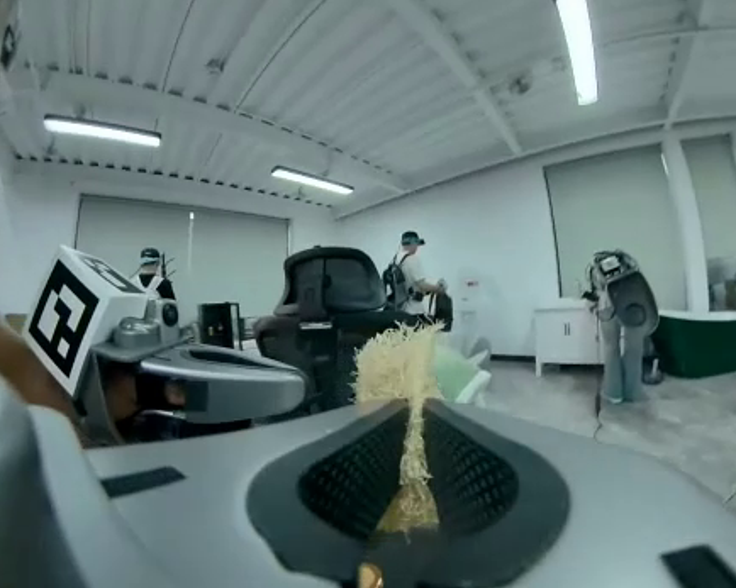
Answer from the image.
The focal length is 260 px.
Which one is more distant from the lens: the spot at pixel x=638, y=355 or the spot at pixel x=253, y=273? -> The spot at pixel x=253, y=273.
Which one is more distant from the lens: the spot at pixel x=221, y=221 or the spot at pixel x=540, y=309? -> The spot at pixel x=221, y=221.
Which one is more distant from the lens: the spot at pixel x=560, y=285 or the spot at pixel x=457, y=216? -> The spot at pixel x=457, y=216.
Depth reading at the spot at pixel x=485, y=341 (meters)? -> 2.81 metres.
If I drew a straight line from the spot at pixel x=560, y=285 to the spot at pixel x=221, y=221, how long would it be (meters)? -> 4.94 metres.
